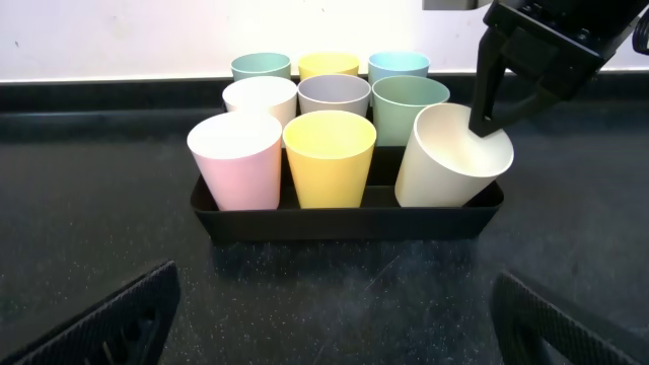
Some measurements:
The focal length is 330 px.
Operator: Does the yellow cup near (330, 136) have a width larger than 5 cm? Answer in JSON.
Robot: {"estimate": true}
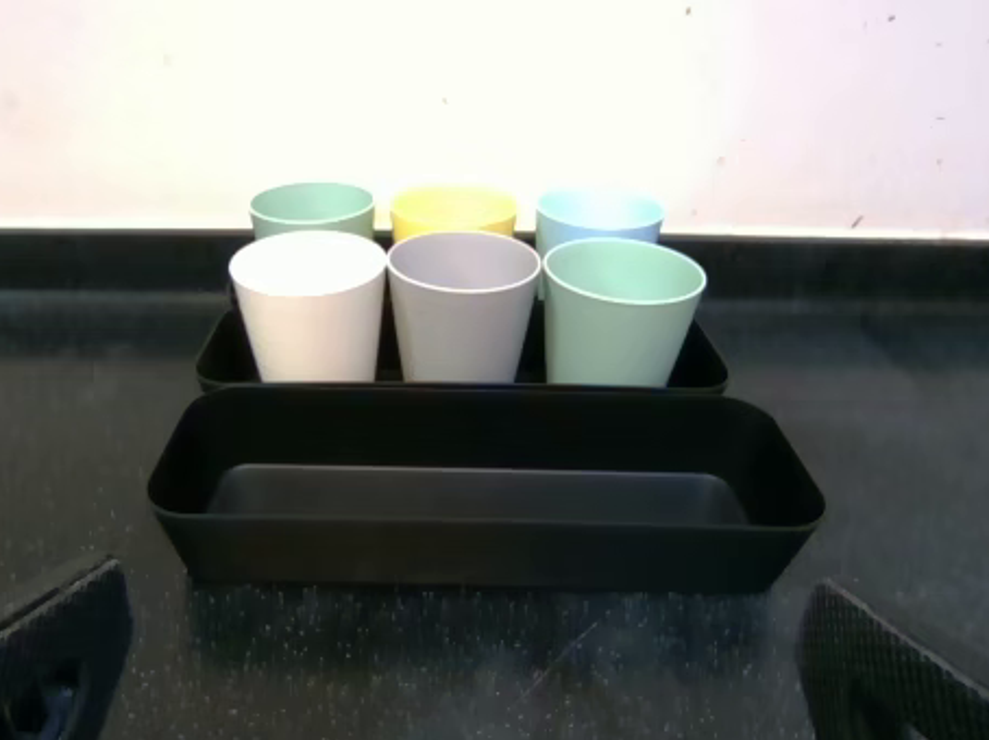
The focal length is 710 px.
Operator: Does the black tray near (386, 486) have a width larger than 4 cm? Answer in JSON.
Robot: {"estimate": true}
